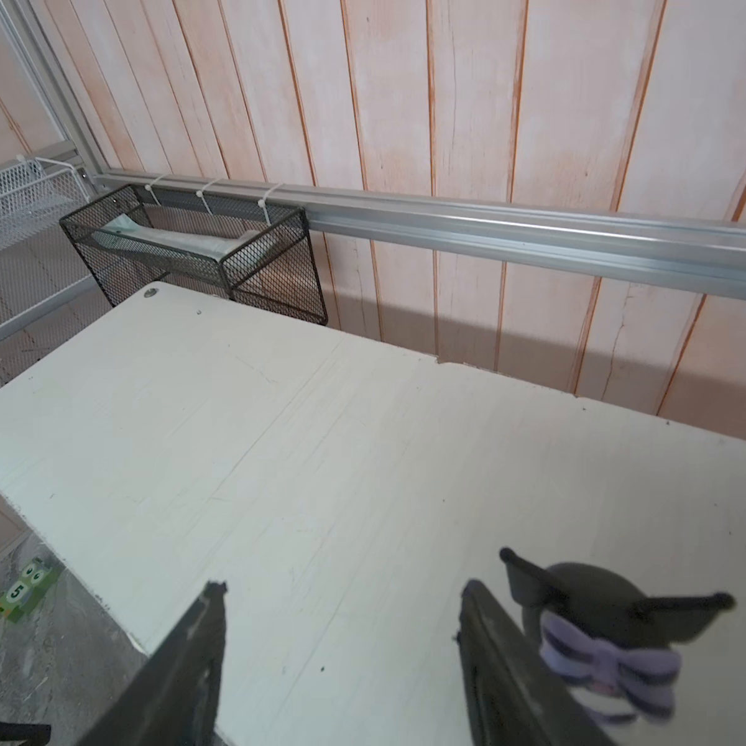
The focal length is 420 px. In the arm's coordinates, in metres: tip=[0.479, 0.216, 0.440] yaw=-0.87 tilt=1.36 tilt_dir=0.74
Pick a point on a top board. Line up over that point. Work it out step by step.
Top board: pixel (291, 421)
Going straight down, the gripper lands at: (390, 714)
Gap right in the image ~ -0.049 m
Gap up in the image ~ 0.133 m
Image right, in the arm's axes = (cos(yaw), sin(yaw)) = (cos(-0.87), sin(-0.87)) = (0.645, -0.764)
Image up, in the arm's axes = (-sin(yaw), cos(yaw)) = (0.764, 0.645)
Move = gap right * image right + gap up * image up = -0.049 * (0.645, -0.764) + 0.133 * (0.764, 0.645) = (0.070, 0.123) m
Target = tip + move = (0.479, 0.216) + (0.070, 0.123) = (0.549, 0.339) m
Distance to move = sqrt(0.070**2 + 0.123**2) = 0.142 m
Lined up already (within 0.02 m)? 0.142 >= 0.02, so no
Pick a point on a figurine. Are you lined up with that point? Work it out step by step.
Figurine: pixel (608, 620)
Going straight down, the gripper lands at: (390, 714)
Gap right in the image ~ 0.063 m
Gap up in the image ~ 0.003 m
Image right, in the arm's axes = (cos(yaw), sin(yaw)) = (cos(-0.87), sin(-0.87)) = (0.645, -0.764)
Image up, in the arm's axes = (-sin(yaw), cos(yaw)) = (0.764, 0.645)
Move = gap right * image right + gap up * image up = 0.063 * (0.645, -0.764) + 0.003 * (0.764, 0.645) = (0.043, -0.046) m
Target = tip + move = (0.479, 0.216) + (0.043, -0.046) = (0.522, 0.170) m
Distance to move = sqrt(0.043**2 + (-0.046)**2) = 0.063 m
Lined up (within 0.02 m)? 0.063 >= 0.02, so no
